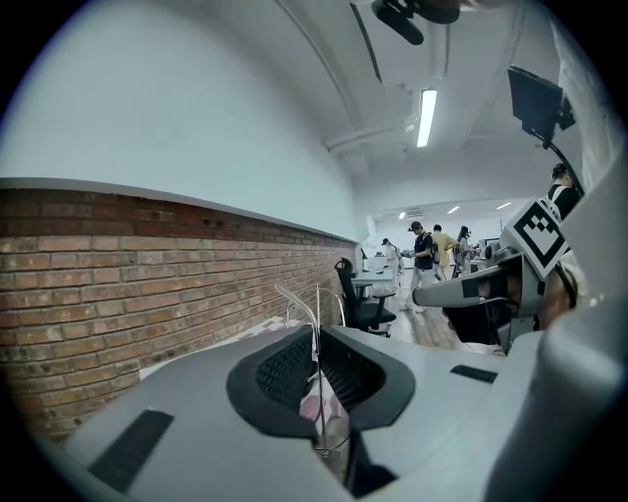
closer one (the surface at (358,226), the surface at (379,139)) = surface at (379,139)
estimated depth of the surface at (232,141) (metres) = 0.61
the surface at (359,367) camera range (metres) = 0.07
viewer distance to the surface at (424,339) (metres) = 1.42
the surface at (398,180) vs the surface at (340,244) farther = surface at (398,180)
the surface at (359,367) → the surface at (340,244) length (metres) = 2.44
